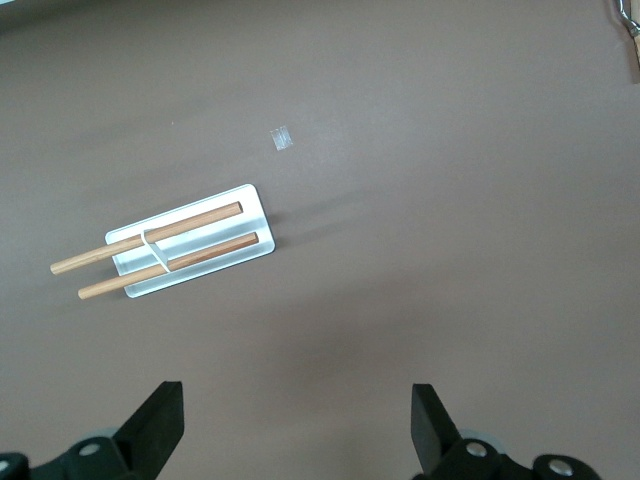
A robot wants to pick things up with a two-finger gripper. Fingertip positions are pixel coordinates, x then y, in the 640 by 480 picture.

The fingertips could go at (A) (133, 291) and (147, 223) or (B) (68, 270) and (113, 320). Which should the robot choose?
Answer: A

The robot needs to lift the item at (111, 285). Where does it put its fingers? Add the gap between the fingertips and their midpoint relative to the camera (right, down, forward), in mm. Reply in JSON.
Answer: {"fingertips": [[150, 214], [178, 253]], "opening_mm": 60, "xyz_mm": [-200, -13, 486]}

